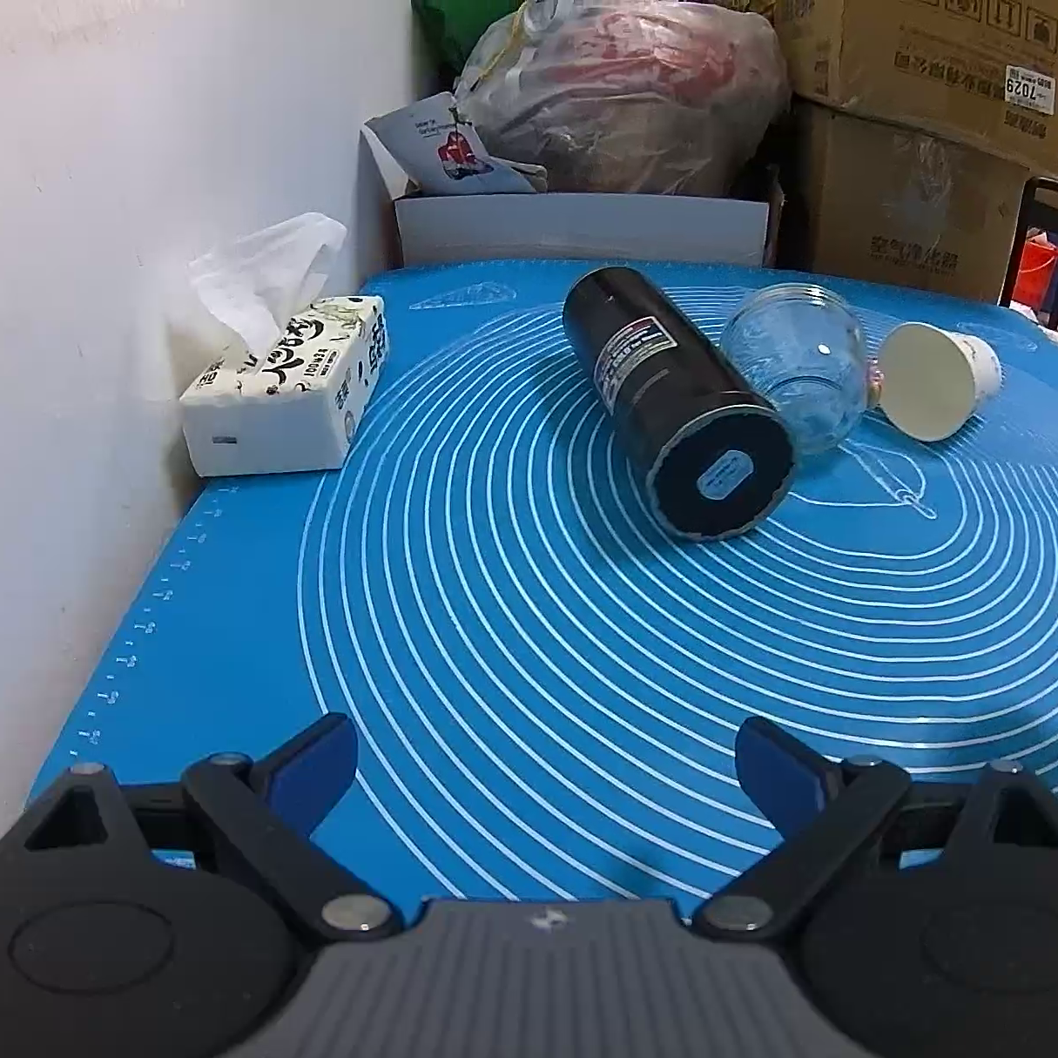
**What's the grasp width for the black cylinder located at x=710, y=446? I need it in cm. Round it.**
6

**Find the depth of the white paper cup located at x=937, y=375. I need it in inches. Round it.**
12

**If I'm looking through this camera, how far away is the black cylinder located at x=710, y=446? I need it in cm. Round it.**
25

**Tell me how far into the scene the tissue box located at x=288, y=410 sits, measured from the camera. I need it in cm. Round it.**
30

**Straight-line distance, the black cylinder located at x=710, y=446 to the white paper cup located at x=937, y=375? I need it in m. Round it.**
0.18

